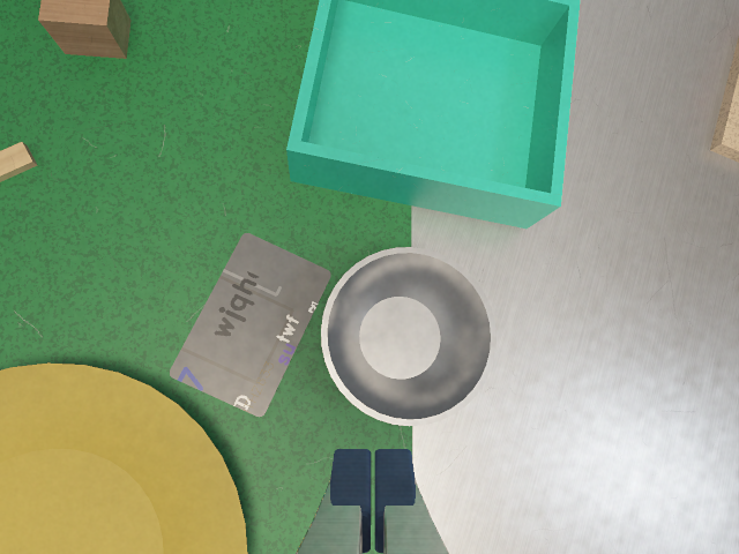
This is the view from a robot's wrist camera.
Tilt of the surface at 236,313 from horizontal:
0 degrees
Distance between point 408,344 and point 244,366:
3.5 in
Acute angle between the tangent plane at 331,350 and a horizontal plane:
69 degrees
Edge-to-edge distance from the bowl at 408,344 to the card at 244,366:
0.7 in
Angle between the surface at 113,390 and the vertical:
80 degrees
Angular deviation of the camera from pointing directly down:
12 degrees
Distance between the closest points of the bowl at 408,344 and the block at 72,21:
7.1 in
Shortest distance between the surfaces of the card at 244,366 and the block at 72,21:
4.9 in
